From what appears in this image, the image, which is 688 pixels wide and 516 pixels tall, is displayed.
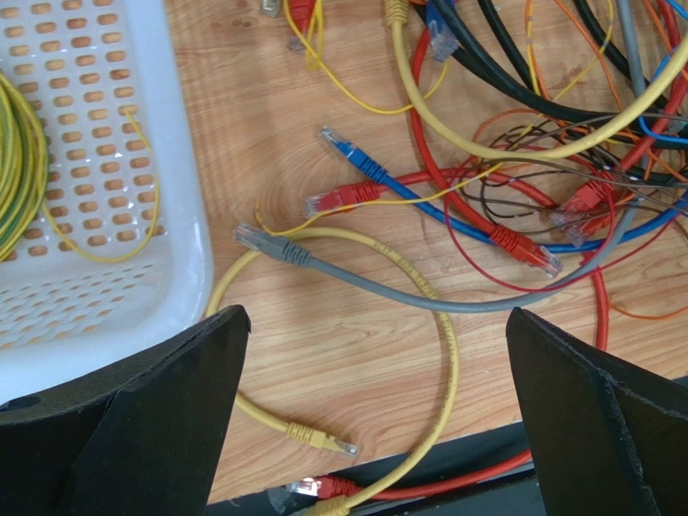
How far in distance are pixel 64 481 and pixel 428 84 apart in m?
0.257

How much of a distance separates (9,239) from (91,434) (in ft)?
0.773

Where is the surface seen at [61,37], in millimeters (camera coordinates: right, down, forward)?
(-150, -117, 258)

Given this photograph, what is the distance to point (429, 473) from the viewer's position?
0.981ft

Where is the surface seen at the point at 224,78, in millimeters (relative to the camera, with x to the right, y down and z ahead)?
(-66, -101, 266)

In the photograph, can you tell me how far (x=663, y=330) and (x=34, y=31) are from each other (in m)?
0.407

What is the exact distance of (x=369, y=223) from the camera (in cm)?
27.6

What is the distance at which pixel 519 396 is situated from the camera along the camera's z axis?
132 mm

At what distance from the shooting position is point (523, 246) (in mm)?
256

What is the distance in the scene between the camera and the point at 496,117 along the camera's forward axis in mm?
270

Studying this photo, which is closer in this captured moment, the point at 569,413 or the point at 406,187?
the point at 569,413

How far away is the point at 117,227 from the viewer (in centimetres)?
26.8

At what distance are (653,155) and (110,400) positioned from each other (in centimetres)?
29.0

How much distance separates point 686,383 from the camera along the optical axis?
0.293 meters

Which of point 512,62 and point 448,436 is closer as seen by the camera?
point 512,62

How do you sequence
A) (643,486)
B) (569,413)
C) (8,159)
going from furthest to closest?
1. (8,159)
2. (569,413)
3. (643,486)

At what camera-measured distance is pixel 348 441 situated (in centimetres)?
28.7

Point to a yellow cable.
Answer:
(452,357)
